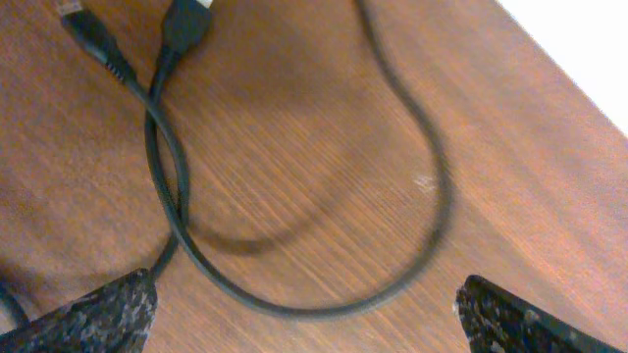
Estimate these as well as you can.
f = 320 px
Left or right: which way must the jaws travel to line up with the plug @ (83, 25)? Tell me briefly.
Hmm, left.
Along the approach direction, how far must the gripper still advance to reach the plug @ (83, 25)? Report lengths in centimeters. Answer in a sentence.
I'd say 11.6 centimetres.
